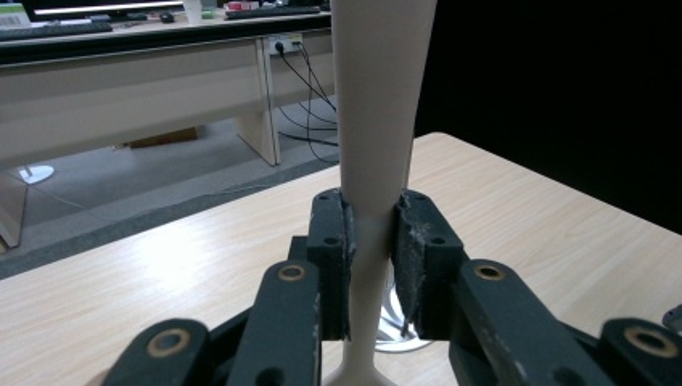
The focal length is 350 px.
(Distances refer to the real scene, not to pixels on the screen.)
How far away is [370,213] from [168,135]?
194.6cm

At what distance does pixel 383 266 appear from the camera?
11.7 centimetres

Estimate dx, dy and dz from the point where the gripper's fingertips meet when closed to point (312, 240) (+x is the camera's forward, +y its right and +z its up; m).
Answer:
(-0.033, -0.016, -0.003)

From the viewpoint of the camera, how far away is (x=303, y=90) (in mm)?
1554

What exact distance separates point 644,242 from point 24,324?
2.453 feet

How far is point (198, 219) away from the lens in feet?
1.642

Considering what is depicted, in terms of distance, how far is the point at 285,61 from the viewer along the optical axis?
142.5cm

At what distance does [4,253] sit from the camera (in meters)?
1.161

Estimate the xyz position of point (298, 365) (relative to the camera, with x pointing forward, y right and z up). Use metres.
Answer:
(0.051, -0.006, -0.025)

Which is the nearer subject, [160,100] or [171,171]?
[160,100]

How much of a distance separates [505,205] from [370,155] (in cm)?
52.1

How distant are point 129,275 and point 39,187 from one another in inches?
58.93

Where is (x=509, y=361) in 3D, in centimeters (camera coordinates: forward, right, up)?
(5.3, 2.5, -2.5)

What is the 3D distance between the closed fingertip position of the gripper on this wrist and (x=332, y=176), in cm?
49.6

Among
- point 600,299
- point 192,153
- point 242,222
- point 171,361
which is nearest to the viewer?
point 171,361

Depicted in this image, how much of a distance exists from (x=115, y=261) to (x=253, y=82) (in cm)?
112.0

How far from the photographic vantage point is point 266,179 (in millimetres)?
1571

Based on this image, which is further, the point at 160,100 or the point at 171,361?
the point at 160,100

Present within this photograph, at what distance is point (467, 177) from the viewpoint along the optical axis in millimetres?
606

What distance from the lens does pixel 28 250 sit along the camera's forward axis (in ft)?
3.861

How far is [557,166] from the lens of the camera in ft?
3.110

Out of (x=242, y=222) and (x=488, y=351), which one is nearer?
(x=488, y=351)

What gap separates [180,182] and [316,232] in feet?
5.277

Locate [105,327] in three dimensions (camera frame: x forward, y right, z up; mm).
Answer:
(353, -241, -137)

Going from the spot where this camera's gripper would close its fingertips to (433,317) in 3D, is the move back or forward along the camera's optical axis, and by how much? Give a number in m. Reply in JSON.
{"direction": "back", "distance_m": 0.031}

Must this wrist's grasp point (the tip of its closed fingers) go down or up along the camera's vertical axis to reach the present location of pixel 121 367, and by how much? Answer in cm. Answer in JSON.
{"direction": "down", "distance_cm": 1.9}

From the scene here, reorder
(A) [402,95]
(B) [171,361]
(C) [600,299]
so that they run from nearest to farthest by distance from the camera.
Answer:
(B) [171,361] → (A) [402,95] → (C) [600,299]
